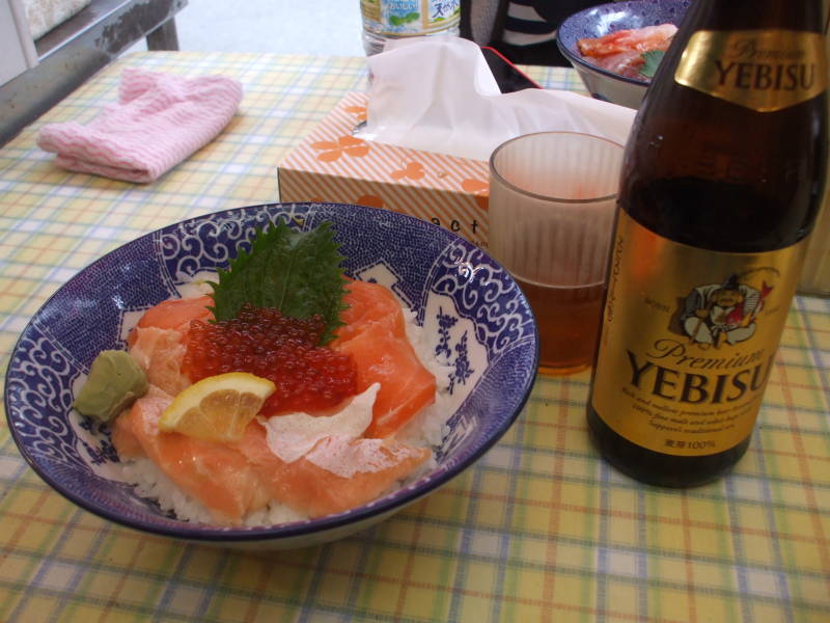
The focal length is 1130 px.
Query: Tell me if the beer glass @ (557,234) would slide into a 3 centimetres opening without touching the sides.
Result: Nope.
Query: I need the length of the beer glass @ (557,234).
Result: About 11.4 centimetres.
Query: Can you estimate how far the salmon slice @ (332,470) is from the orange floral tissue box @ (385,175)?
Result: About 20.0 centimetres.
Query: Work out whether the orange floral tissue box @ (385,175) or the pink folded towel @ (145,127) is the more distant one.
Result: The pink folded towel.
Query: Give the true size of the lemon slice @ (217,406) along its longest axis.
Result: About 5.1 centimetres.
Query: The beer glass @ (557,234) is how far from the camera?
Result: About 51.4 centimetres.
